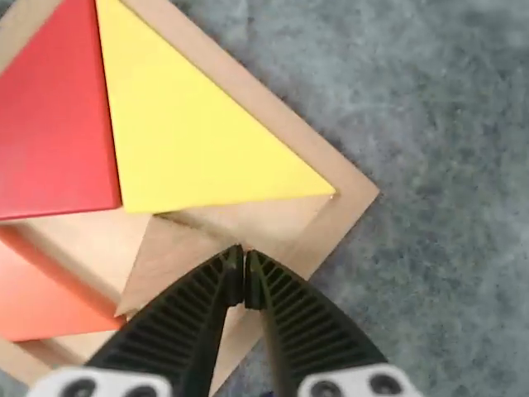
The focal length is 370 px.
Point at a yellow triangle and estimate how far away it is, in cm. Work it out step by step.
Position in the image: (192, 149)
Edges: (123, 202), (221, 90)
Size in the image = √((221 - 123)² + (202 - 90)²) = 149 px
Real size ≈ 4.6 cm
Depth = focal length × real size / size in the image = 370 × 4.6 / 149 = 11.4 cm
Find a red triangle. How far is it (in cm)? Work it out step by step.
Position in the image: (58, 161)
Edges: (42, 25), (60, 212)
Size in the image = √((60 - 42)² + (212 - 25)²) = 188 px
Real size ≈ 5.3 cm
Depth = focal length × real size / size in the image = 370 × 5.3 / 188 = 10.4 cm
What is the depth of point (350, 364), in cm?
8.1
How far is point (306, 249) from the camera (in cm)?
12.7
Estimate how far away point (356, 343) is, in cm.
8.6
